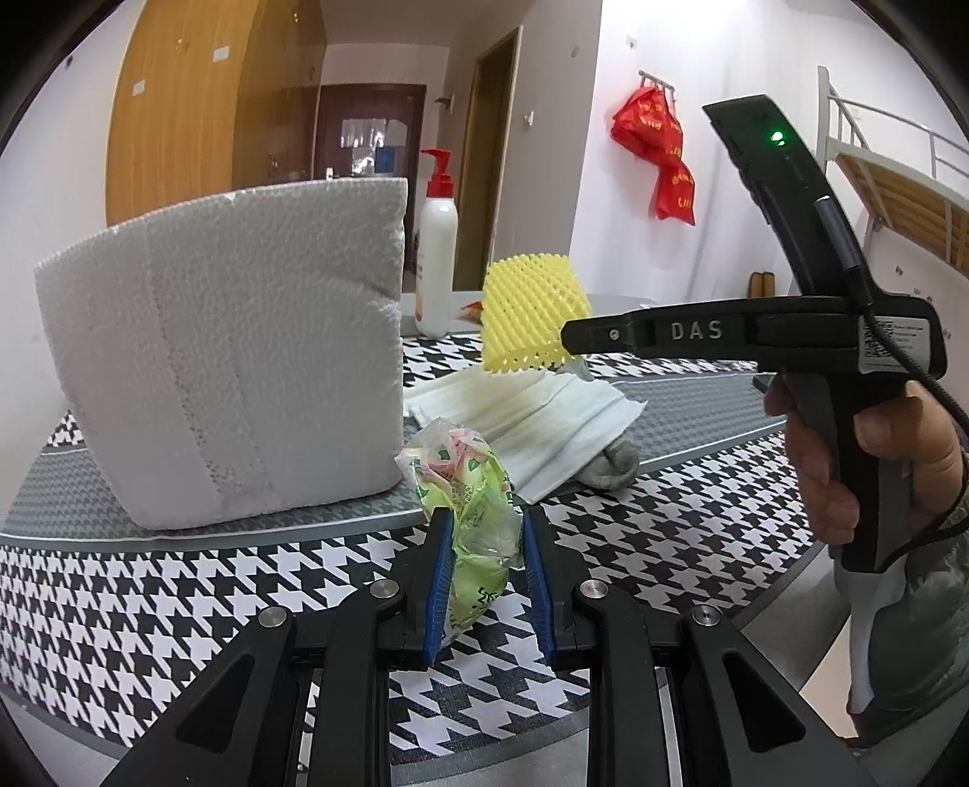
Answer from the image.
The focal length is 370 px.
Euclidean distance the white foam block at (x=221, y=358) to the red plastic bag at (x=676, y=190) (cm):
169.1
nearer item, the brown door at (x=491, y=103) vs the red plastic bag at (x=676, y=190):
red plastic bag
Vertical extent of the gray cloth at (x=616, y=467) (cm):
2.5
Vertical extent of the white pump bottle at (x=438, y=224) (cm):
15.7
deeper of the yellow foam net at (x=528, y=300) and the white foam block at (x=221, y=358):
yellow foam net
